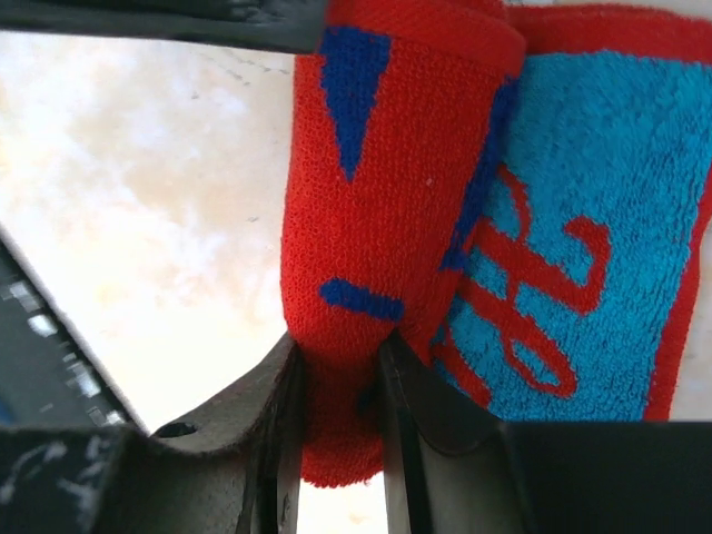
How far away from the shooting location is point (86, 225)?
199 mm

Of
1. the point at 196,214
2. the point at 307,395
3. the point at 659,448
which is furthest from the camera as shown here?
the point at 196,214

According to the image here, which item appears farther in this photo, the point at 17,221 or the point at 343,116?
the point at 17,221

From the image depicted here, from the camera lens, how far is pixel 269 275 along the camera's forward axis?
0.18 meters

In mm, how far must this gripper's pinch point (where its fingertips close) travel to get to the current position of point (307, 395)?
30

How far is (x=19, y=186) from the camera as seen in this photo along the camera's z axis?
20.6cm

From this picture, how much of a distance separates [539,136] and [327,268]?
0.214ft

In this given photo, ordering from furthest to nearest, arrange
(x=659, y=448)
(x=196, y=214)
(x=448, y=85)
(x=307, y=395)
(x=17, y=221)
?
(x=17, y=221) → (x=196, y=214) → (x=307, y=395) → (x=448, y=85) → (x=659, y=448)

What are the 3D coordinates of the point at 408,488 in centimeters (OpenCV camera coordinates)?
(0.8, 3.4, 7.3)

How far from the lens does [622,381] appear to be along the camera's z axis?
0.13m

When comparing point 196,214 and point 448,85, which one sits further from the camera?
point 196,214

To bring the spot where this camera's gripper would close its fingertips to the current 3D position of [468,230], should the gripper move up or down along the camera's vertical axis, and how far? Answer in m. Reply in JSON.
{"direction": "up", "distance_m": 0.031}

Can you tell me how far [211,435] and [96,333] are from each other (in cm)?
17.0

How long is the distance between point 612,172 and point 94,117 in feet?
0.60

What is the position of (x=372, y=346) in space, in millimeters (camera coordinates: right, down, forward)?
(4, 20, 121)

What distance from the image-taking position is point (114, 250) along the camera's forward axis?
19.7 cm

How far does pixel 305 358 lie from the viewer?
121 mm

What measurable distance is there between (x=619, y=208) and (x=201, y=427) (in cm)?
11.1

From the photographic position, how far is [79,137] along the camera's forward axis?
0.624 feet

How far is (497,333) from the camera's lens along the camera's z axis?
138 mm

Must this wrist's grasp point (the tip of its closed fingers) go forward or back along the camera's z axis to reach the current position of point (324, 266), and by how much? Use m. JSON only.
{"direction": "back", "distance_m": 0.034}

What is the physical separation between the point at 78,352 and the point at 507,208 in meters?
0.20

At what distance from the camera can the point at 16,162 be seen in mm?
204

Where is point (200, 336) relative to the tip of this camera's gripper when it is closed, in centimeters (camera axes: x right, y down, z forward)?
(-5.9, 0.6, 4.3)

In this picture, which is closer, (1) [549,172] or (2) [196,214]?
(1) [549,172]

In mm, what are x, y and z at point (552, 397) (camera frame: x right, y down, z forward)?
(56, 37, 135)

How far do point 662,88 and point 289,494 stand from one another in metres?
0.12
